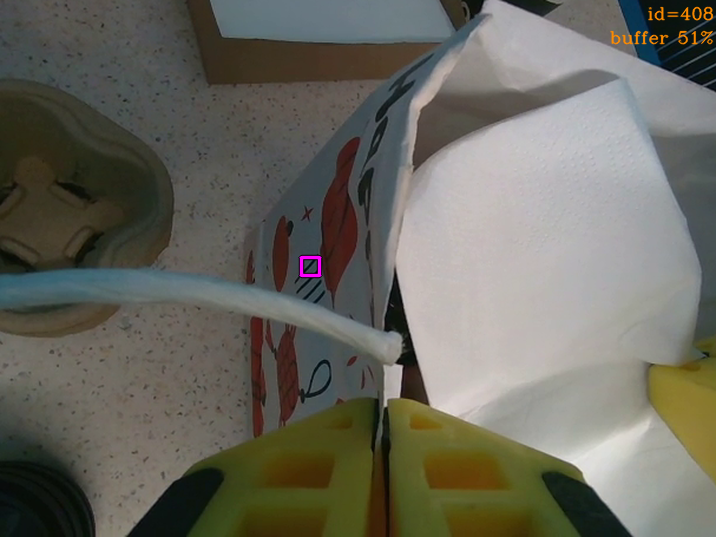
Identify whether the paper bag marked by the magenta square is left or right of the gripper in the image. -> left
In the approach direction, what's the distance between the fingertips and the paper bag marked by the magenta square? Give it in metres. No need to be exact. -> 0.06 m
